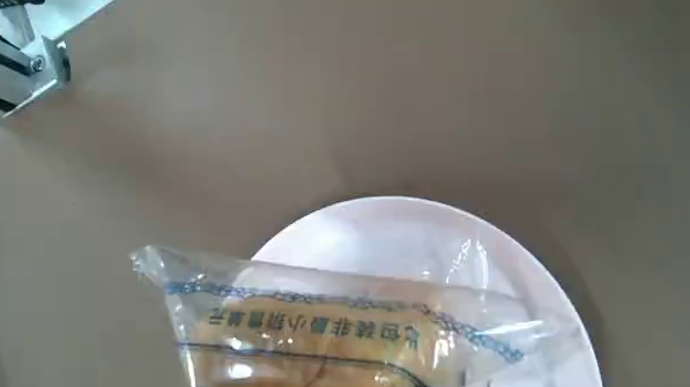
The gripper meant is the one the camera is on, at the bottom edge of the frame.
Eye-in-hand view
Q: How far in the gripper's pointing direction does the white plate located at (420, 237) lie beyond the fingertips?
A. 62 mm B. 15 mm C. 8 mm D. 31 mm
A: A. 62 mm
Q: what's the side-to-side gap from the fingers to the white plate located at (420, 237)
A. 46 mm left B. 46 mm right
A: B. 46 mm right
